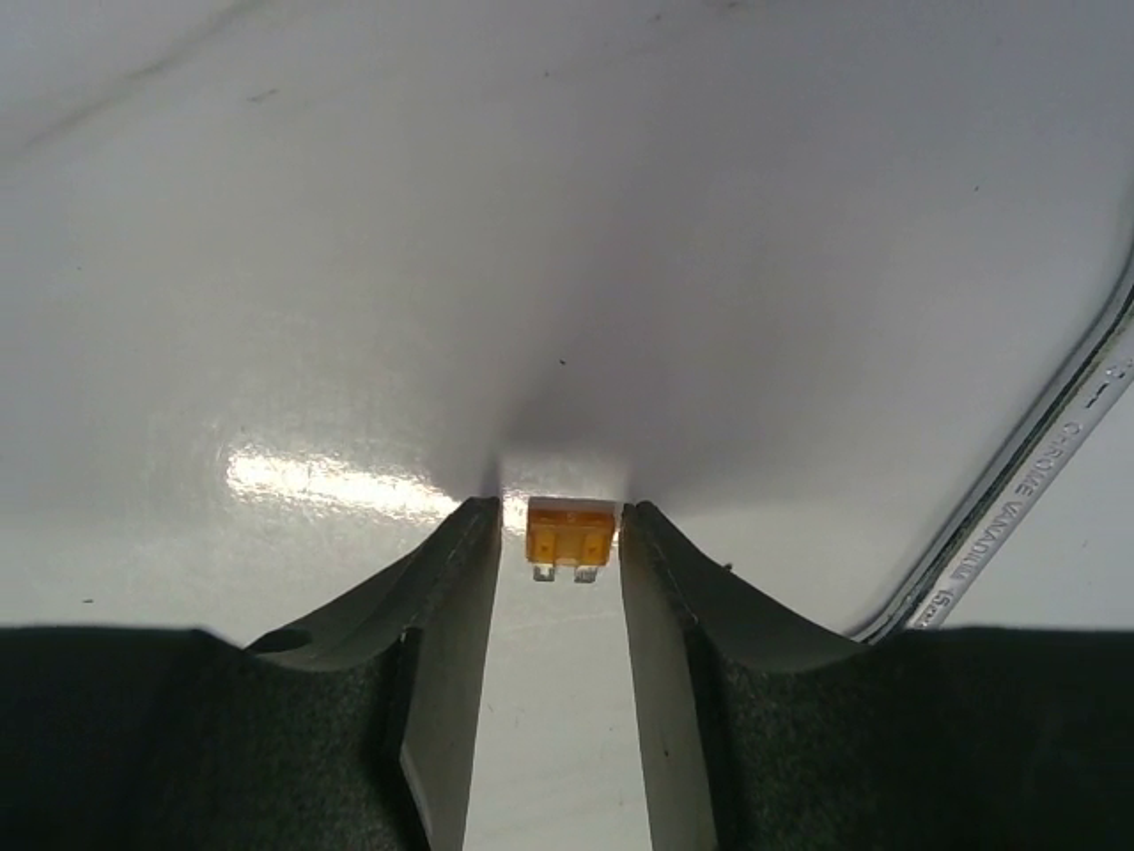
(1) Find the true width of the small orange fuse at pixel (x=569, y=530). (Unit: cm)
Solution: Approximately 1.8 cm.
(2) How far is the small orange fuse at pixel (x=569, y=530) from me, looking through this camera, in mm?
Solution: Approximately 150 mm.
